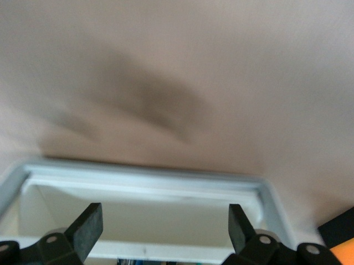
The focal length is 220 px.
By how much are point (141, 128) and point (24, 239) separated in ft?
0.449

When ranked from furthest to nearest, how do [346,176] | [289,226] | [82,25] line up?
[346,176]
[289,226]
[82,25]

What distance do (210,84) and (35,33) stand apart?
0.139 meters

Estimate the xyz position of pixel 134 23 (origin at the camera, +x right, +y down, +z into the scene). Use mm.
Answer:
(-30, -77, 153)

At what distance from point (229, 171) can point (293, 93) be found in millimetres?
110

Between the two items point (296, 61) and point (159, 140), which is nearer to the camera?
point (296, 61)

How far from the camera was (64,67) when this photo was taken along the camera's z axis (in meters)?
0.176

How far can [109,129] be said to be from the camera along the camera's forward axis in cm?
21.6

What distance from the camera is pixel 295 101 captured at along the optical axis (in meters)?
0.186

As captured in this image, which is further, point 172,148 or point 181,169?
point 181,169

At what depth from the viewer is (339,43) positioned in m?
0.154

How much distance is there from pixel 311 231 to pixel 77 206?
34.3cm

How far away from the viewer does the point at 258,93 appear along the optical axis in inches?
7.20

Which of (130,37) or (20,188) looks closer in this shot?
(130,37)

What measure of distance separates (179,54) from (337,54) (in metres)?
0.119

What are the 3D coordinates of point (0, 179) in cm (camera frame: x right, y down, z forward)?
(-22.3, 5.9, 27.1)

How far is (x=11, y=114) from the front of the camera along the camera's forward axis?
0.686 ft

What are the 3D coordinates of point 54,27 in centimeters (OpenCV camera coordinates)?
(-9.0, -7.7, 15.7)

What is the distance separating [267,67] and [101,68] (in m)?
0.133

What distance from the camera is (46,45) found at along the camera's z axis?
0.166 metres

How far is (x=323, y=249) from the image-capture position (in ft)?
0.304

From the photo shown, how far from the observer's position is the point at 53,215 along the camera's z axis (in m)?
0.262

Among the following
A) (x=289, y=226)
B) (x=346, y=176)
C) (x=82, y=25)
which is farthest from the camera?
(x=346, y=176)
